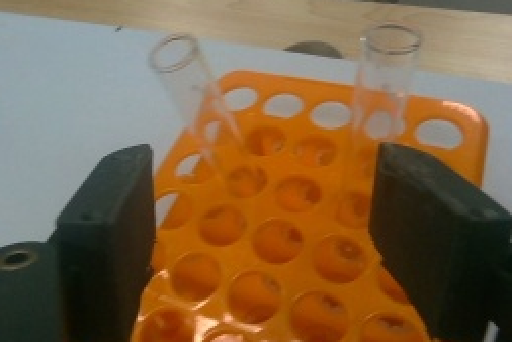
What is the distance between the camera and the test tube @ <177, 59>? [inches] 5.1 in
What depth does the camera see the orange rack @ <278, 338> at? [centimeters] 13.9 cm
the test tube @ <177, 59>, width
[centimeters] 1.5 cm
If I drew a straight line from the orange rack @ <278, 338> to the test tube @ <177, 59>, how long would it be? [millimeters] 92 mm
